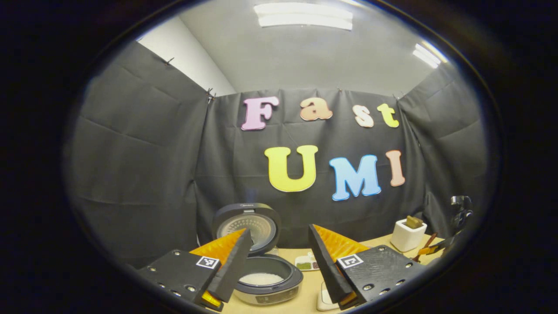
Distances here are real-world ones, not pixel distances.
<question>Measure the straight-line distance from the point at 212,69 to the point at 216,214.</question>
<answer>286.4 cm</answer>
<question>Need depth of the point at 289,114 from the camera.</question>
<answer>108.6 cm</answer>
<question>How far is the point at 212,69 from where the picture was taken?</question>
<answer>194.6 cm</answer>
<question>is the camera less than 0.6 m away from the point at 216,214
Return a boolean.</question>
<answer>true</answer>
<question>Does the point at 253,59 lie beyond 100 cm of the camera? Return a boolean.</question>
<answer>true</answer>
